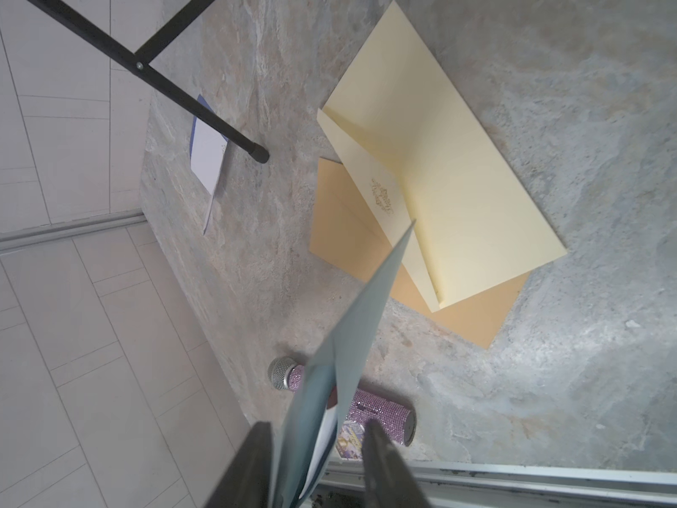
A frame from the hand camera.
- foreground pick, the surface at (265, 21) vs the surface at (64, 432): surface at (265, 21)
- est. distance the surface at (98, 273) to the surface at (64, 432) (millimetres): 335
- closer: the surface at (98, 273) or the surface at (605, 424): surface at (605, 424)
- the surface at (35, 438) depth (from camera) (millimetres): 498
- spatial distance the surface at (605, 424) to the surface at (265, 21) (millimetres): 466
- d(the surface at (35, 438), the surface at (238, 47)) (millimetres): 764
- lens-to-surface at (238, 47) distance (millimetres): 357
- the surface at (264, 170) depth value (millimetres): 391
